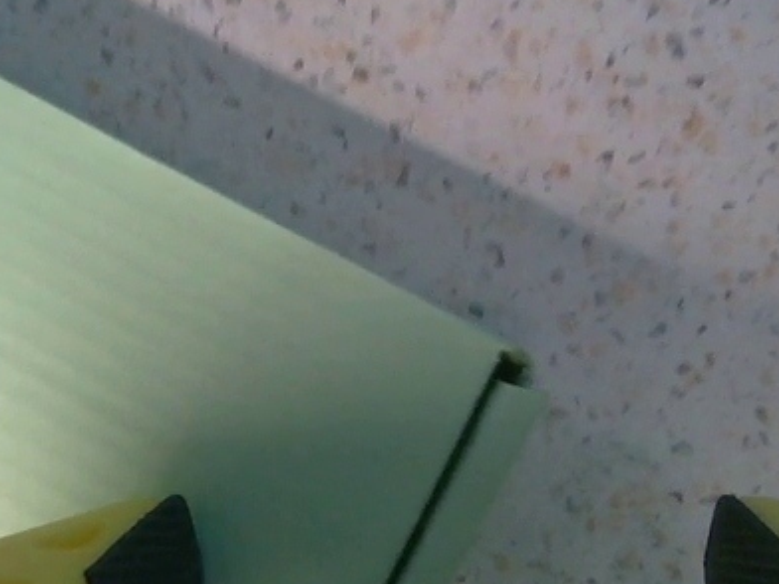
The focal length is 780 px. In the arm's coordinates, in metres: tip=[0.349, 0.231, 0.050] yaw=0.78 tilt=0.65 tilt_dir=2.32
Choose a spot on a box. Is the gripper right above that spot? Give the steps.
Box: pixel (98, 320)
Spot straight below the gripper: (449, 532)
Gap right in the picture ≈ -0.045 m
Gap up in the picture ≈ 0.026 m
Picture right, in the arm's axes = (cos(yaw), sin(yaw)) = (cos(0.78), sin(0.78)) = (0.711, 0.703)
Picture up, in the arm's axes = (-sin(yaw), cos(yaw)) = (-0.703, 0.711)
Move = gap right × picture right + gap up × picture up = -0.045 × (0.711, 0.703) + 0.026 × (-0.703, 0.711) = (-0.050, -0.013) m
New position = tip + move = (0.349, 0.231) + (-0.050, -0.013) = (0.299, 0.218) m
Distance to move = √((-0.050)² + (-0.013)²) = 0.052 m
Lined up (within 0.02 m)? 0.052 ≥ 0.02, so no
